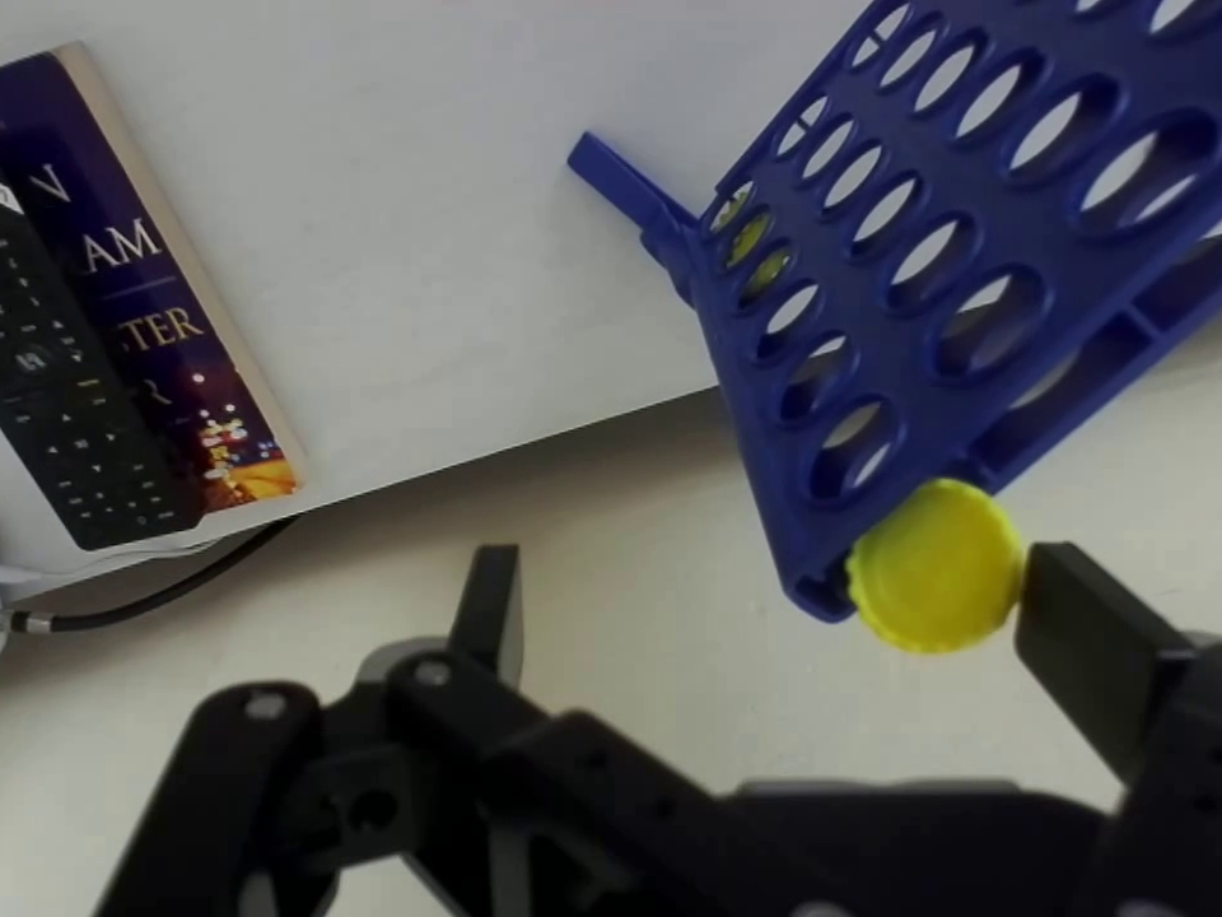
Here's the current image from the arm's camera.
what is distance of the blue plastic rack to the camera
Reply in plain English.
Looks like 0.196 m.
To pick up the yellow disc at (936, 562), how wide is it across? Reply in plain English.
I'd put it at 0.030 m.
